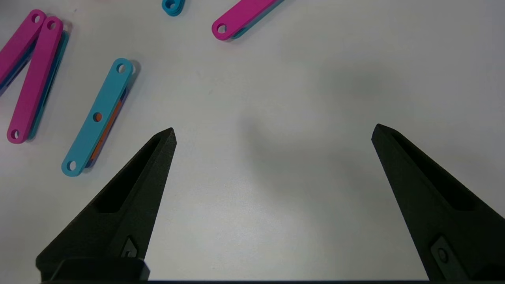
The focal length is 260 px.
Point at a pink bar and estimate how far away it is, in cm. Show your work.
Location: (21, 121)
Endpoints: (14, 143), (56, 17)
Span in the image = √((56 − 14)² + (143 − 17)²) = 133 px
True span ≈ 12.8 cm
Distance from the camera = focal length × true span / span in the image = 260 × 12.8 / 133 = 25.0 cm
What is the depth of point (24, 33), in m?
0.253
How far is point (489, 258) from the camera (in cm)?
6.2
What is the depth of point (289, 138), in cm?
22.0
